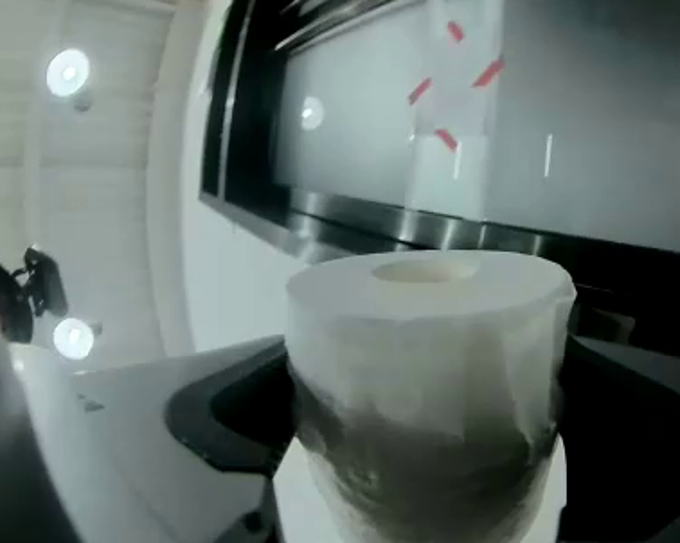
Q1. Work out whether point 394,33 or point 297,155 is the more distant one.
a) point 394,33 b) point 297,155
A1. b

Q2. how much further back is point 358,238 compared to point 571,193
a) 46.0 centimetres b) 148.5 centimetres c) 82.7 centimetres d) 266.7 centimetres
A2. a

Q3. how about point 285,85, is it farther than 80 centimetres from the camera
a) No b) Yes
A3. b

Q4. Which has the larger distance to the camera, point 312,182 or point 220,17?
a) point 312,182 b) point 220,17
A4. b

